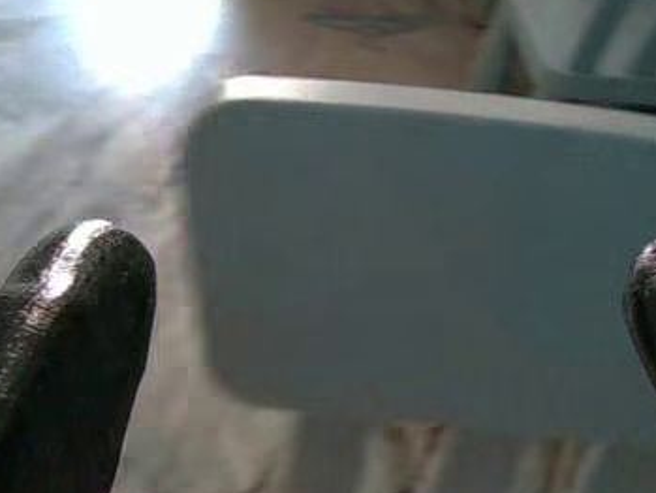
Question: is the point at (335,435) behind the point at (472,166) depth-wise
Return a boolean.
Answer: True

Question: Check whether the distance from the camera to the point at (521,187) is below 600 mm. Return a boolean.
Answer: True

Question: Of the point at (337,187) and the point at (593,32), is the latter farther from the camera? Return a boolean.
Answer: True

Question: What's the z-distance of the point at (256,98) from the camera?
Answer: 335 mm

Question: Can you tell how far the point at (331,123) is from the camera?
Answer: 337 mm

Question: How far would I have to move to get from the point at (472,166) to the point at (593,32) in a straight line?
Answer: 742 mm

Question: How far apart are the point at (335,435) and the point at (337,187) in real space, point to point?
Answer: 174 mm

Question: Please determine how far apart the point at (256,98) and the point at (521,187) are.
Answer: 128 mm

